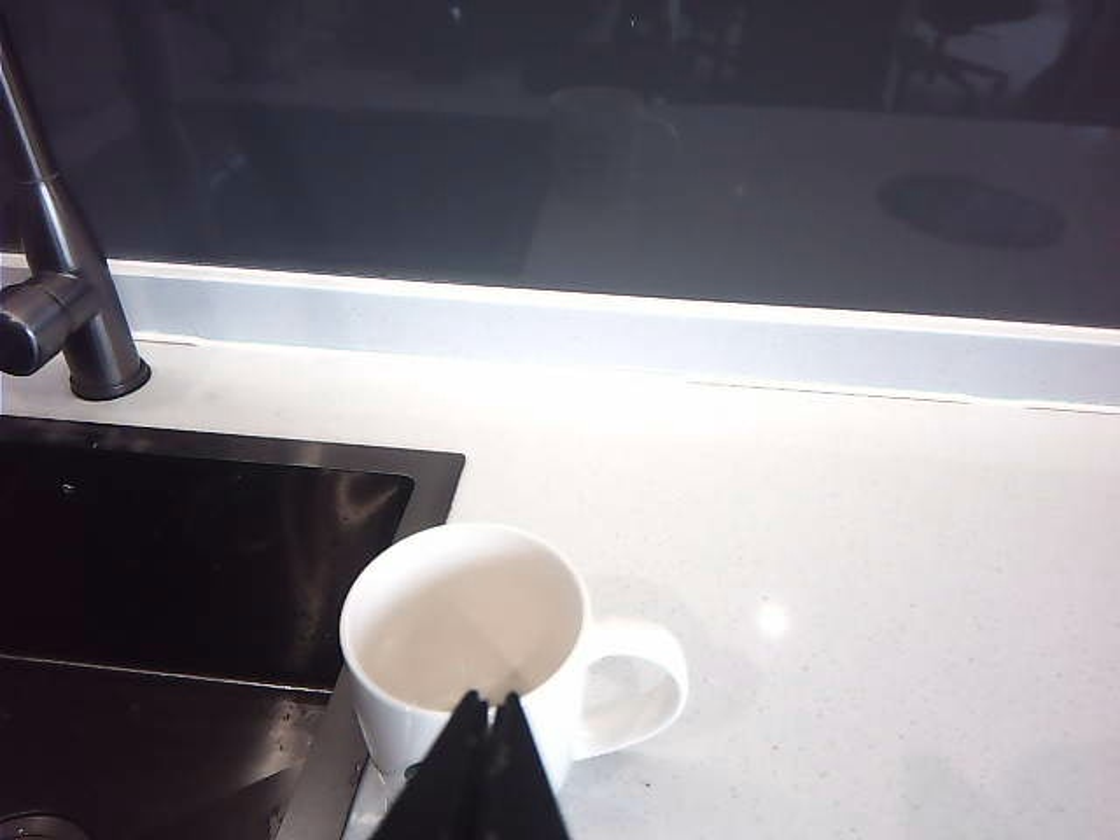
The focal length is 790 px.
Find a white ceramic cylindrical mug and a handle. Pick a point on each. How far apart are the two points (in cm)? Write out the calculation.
White ceramic cylindrical mug: at (464, 608), depth ~ 31.7 cm
Handle: at (636, 718), depth ~ 32.4 cm
Gap in the image plane ~ 8.3 cm
Depth gap = 32.4 - 31.7 = 0.7 cm
Total distance = sqrt(gap in the image plane**2 + depth gap**2) = sqrt(8.3**2 + 0.7**2) = 8.3 cm
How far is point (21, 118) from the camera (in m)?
0.431
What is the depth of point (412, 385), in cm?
54.7
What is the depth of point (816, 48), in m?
0.454
